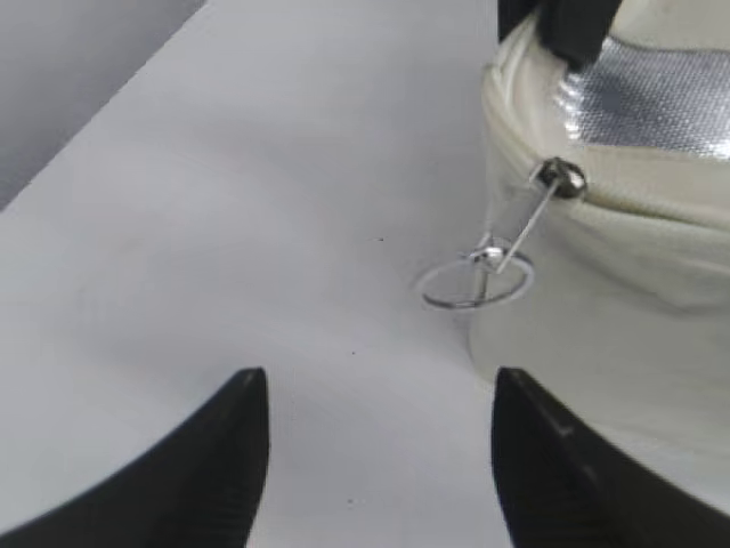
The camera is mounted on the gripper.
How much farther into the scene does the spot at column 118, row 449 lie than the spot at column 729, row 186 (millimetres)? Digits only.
123
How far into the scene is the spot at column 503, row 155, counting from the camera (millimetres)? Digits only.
142
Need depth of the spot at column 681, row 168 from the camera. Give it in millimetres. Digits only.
134
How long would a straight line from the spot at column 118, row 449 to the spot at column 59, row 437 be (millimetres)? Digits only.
29
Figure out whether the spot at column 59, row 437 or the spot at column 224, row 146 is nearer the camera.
spot at column 59, row 437
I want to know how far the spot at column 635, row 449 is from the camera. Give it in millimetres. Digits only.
229
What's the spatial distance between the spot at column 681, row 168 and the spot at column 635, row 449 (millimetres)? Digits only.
141
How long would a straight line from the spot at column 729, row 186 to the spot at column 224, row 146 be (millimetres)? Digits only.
284
